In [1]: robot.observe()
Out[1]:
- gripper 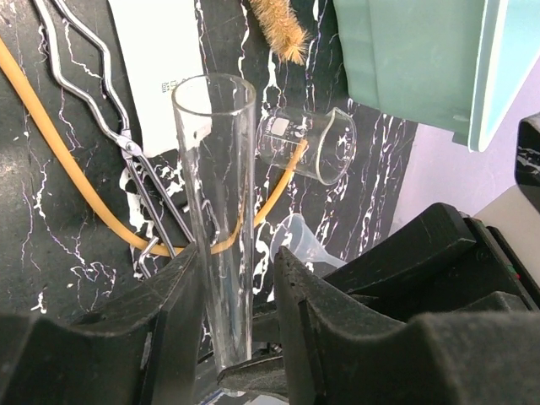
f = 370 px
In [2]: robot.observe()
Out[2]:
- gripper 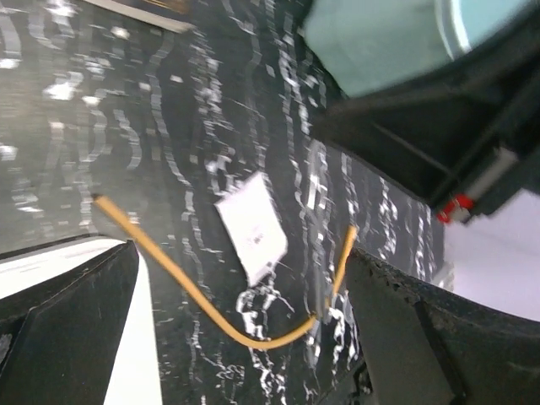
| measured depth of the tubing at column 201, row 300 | 30.4 cm |
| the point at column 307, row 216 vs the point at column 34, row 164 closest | the point at column 34, row 164 |
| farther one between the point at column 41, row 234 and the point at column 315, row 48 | the point at column 315, row 48 |
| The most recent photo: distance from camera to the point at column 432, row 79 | 18.5 cm |
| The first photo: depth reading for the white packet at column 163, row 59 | 22.4 cm |
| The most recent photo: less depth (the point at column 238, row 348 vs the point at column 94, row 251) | the point at column 94, row 251 |
